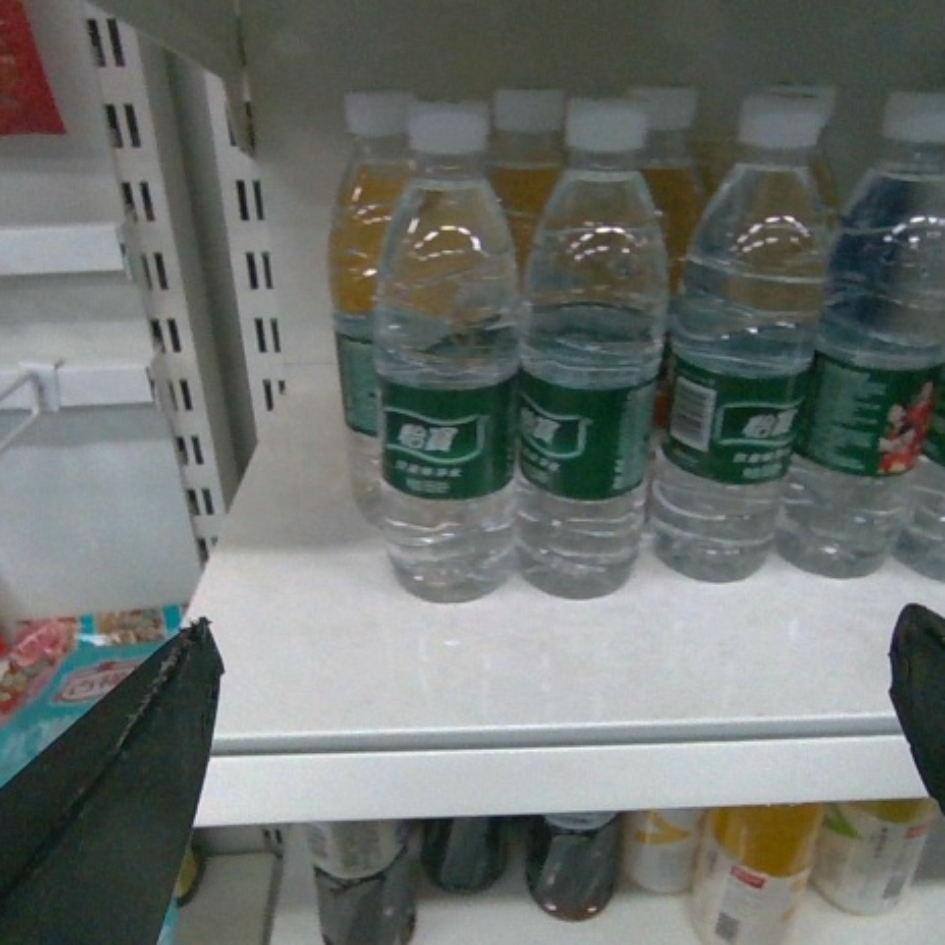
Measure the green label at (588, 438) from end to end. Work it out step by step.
Physical size ≈ 5.5 cm
Opposite edges: (520, 434), (646, 442)
Size in pixels = √((646 - 520)² + (442 - 434)²) = 126 px
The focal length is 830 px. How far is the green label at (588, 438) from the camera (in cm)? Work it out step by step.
Distance = focal length · physical size / size in pixels = 830 · 5.5 / 126 = 36.2 cm
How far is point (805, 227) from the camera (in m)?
0.337
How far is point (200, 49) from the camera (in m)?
0.424
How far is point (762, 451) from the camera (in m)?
0.370
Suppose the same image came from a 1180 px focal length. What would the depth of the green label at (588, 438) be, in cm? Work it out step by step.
Distance = focal length · physical size / size in pixels = 1180 · 5.5 / 126 = 51.5 cm
